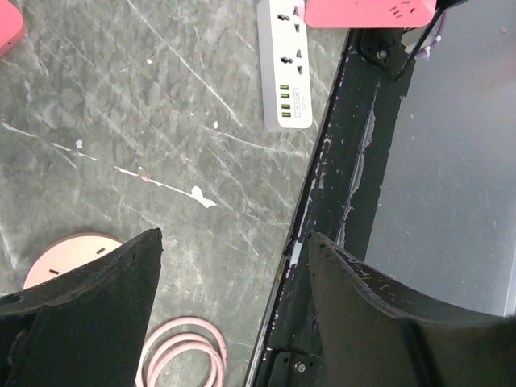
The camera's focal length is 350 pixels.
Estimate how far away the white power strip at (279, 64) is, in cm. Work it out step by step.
Real size ≈ 5.7 cm
Endpoints: (260, 66), (308, 63)
Size in pixels = √((308 − 260)² + (66 − 63)²) = 48 px
Depth = focal length × real size ÷ size in pixels = 350 × 5.7 ÷ 48 = 41.6 cm
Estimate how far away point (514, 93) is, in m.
0.674
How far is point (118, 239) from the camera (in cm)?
34.2
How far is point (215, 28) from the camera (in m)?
0.394
